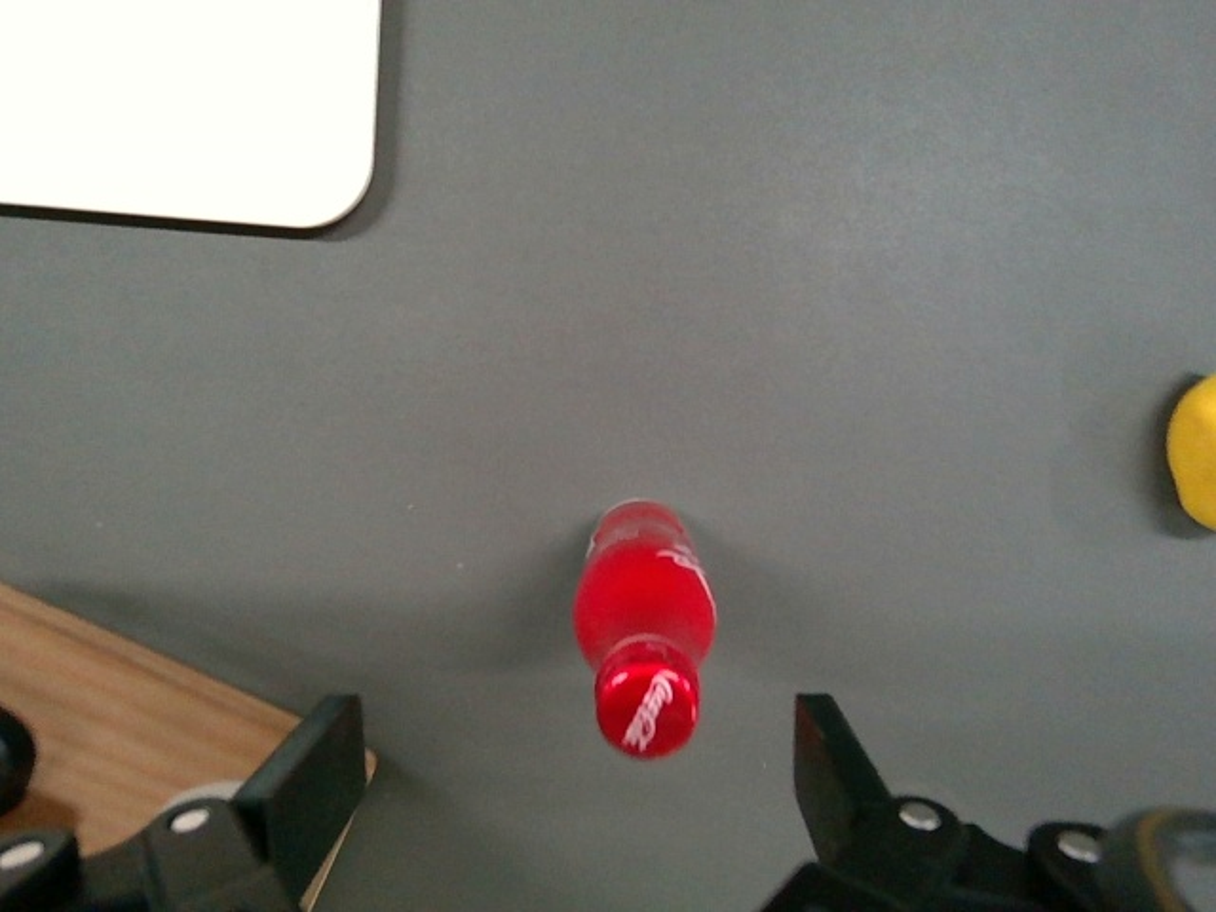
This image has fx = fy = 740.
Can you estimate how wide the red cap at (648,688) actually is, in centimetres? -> The red cap at (648,688): about 2.6 centimetres.
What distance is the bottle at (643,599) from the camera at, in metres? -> Looks like 0.234 metres.
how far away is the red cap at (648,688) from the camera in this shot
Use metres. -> 0.185 metres, roughly.
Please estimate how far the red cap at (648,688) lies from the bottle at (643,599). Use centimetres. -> Looks like 5.1 centimetres.
